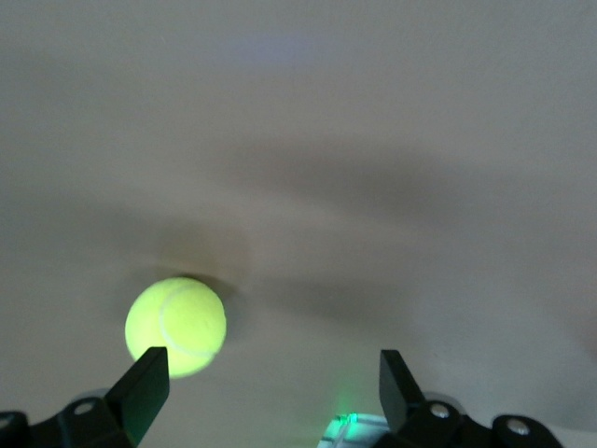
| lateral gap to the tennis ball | Left: 0.07 m |
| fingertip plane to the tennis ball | 0.07 m |
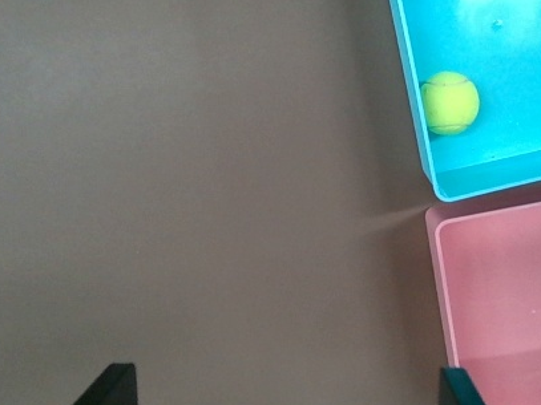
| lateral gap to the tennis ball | Right: 0.14 m |
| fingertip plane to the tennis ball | 0.39 m |
